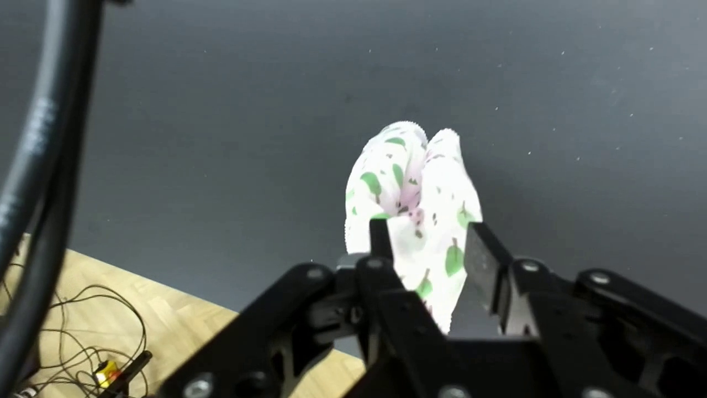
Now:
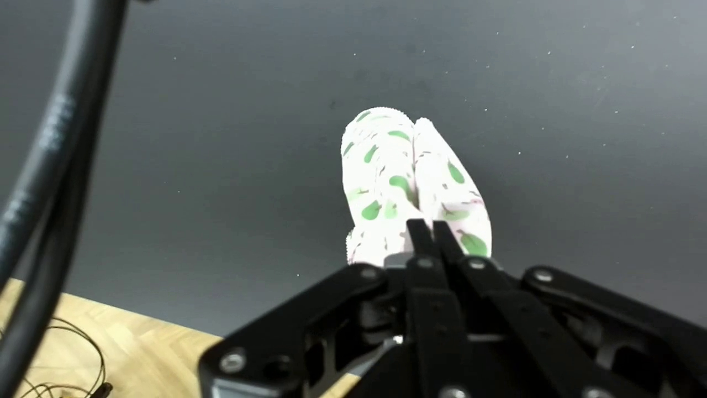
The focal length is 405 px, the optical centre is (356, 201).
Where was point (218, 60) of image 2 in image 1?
[244, 55]
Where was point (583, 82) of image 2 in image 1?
[598, 84]
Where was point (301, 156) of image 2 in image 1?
[317, 148]
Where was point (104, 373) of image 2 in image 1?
[145, 342]
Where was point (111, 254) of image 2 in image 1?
[146, 230]
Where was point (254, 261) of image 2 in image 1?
[273, 244]
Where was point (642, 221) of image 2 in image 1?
[657, 227]
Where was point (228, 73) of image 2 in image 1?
[253, 67]
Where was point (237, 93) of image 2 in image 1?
[261, 86]
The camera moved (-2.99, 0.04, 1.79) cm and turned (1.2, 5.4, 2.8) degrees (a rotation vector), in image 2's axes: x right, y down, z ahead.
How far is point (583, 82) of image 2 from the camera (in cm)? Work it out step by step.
Match in image 1: (598, 84)
Lens distortion: small
With the camera's turn undone = (598, 84) rotated by (-1.2, -5.4, -2.8) degrees = (542, 88)
Disparity in x = 542 - 583 = -41 px
Pixels from centre = 542 - 356 = 186 px
Depth = (focal length * move right - pixels from centre * move ahead) / disparity = (405 * (-2.99) - 186 * 1.79) / (-41) = (-1210.95 - 332.94) / (-41) = -1543.89 / (-41) = 37.7 cm
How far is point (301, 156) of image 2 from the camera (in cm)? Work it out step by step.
Match in image 1: (317, 148)
Lens distortion: small
With the camera's turn undone = (317, 148) rotated by (-1.2, -5.4, -2.8) degrees = (276, 159)
Disparity in x = 276 - 301 = -25 px
Pixels from centre = 276 - 356 = -80 px
Depth = (focal length * move right - pixels from centre * move ahead) / disparity = (405 * (-2.99) - (-80) * 1.79) / (-25) = (-1210.95 - (-143.2)) / (-25) = -1067.75 / (-25) = 42.7 cm
